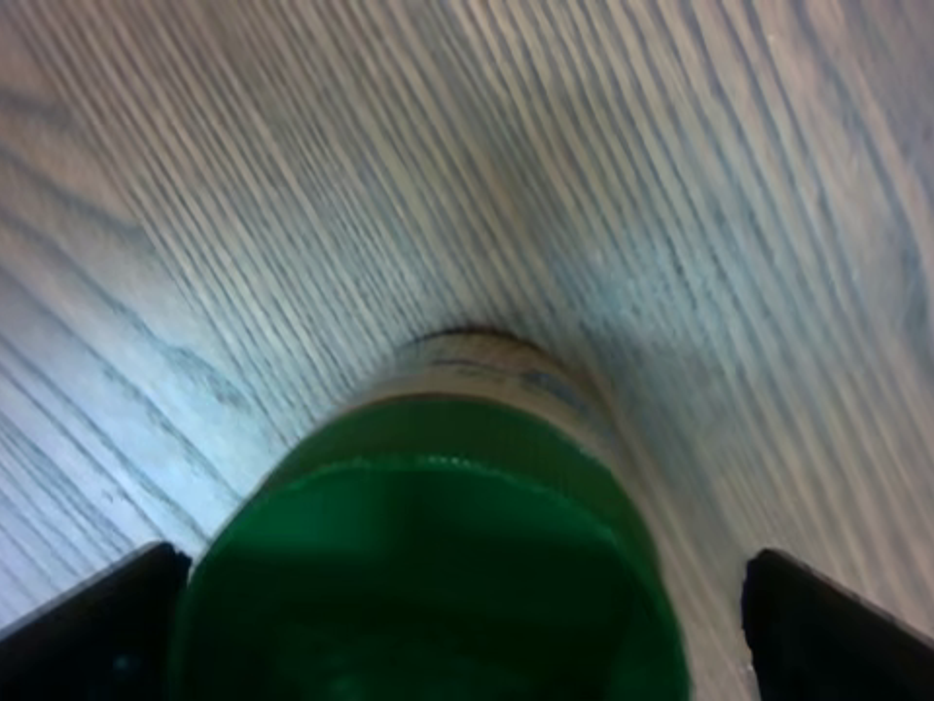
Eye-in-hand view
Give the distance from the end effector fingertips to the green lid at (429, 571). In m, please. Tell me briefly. The distance separating the green lid at (429, 571) from the fingertips is 0.020m.
